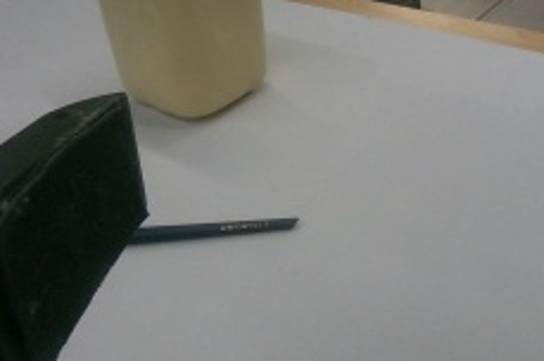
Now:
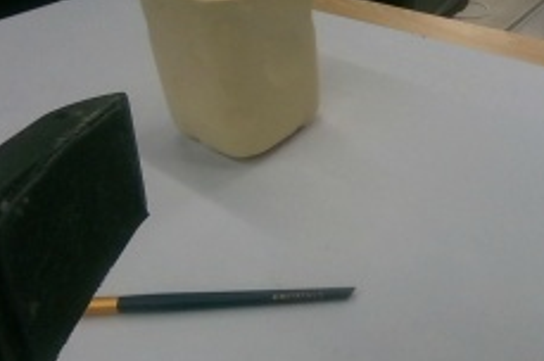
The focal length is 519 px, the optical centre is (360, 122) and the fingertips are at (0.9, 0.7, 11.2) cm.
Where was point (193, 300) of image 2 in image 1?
[145, 234]
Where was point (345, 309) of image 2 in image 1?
[289, 238]
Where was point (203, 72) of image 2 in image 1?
[152, 30]
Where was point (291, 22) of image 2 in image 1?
out of view
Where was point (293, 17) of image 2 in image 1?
out of view
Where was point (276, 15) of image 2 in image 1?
out of view
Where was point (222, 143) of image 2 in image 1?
[171, 105]
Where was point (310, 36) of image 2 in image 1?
[255, 4]
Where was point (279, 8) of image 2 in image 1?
out of view
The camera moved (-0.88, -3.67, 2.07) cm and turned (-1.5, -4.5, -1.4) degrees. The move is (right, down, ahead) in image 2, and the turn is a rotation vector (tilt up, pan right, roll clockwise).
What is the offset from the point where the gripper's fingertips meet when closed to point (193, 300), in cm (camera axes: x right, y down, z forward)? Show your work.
Same point in image 1: (145, 234)
Lens distortion: small
Corrected for the turn = (145, 234) rotated by (1.5, 4.5, 1.4) degrees = (190, 212)
Parallax in y = 212 - 300 = -88 px
Pixels from centre = 212 - 122 = 90 px
Depth = (focal length * move down - pixels from centre * move ahead) / parallax = (519 * (-3.67) - 90 * 2.07) / (-88) = (-1904.73 - 186.3) / (-88) = -2091.03 / (-88) = 23.8 cm
Right of the camera = (x - centre x) * depth / focal length = (193 - 360) * 23.8 / 519 = -7.7 cm
Down from the camera = (y - centre y) * depth / focal length = (300 - 122) * 23.8 / 519 = 8.2 cm
Offset = (right, down, depth) - fingertips = (-7.7, 8.2, 23.8) - (0.9, 0.7, 11.2) = (-8.6, 7.5, 12.6) cm
If I closed now, would that point be between the fingertips? no
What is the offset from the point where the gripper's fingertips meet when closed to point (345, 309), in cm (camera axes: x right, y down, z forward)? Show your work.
Same point in image 1: (289, 238)
Lens distortion: small
Corrected for the turn = (289, 238) rotated by (1.5, 4.5, 1.4) degrees = (328, 222)
Parallax in y = 222 - 309 = -87 px
Pixels from centre = 222 - 122 = 100 px
Depth = (focal length * move down - pixels from centre * move ahead) / parallax = (519 * (-3.67) - 100 * 2.07) / (-87) = (-1904.73 - 207) / (-87) = -2111.73 / (-87) = 24.3 cm
Right of the camera = (x - centre x) * depth / focal length = (345 - 360) * 24.3 / 519 = -0.7 cm
Down from the camera = (y - centre y) * depth / focal length = (309 - 122) * 24.3 / 519 = 8.8 cm
Offset = (right, down, depth) - fingertips = (-0.7, 8.8, 24.3) - (0.9, 0.7, 11.2) = (-1.6, 8.1, 13.1) cm
If I closed now, would that point be between the fingertips? no
